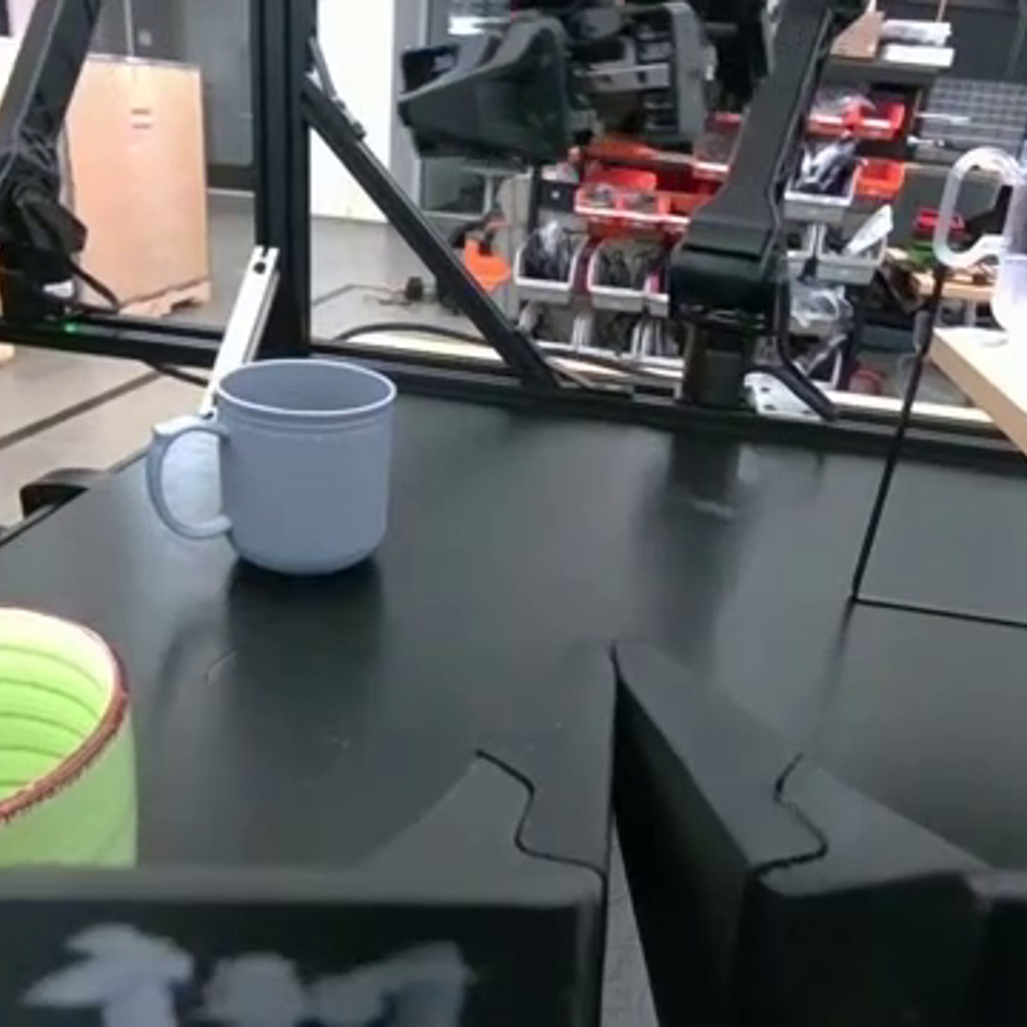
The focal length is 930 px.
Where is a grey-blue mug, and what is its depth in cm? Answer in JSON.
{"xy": [300, 463], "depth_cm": 42.9}
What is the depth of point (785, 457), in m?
0.680
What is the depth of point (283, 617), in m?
0.430
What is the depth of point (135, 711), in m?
0.361
